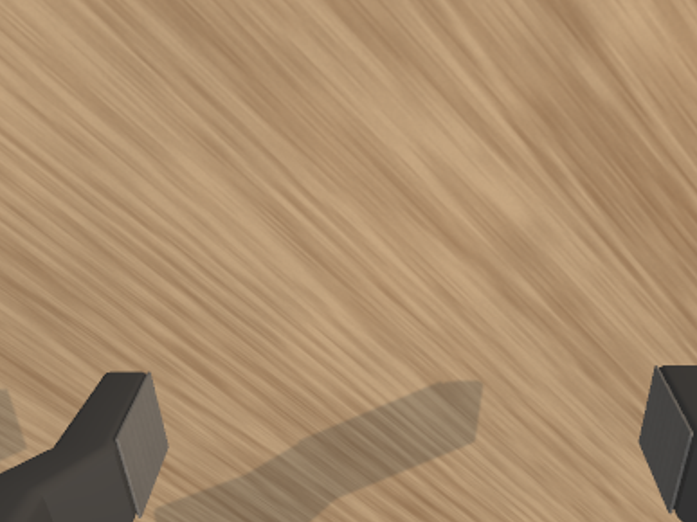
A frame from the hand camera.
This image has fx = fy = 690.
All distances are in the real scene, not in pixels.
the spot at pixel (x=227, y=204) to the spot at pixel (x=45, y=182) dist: 4.0 centimetres
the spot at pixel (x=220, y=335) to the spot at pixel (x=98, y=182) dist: 4.6 centimetres
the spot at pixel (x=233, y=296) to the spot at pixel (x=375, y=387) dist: 4.3 centimetres
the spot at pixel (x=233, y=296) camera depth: 16.6 centimetres
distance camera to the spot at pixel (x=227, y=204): 15.3 centimetres
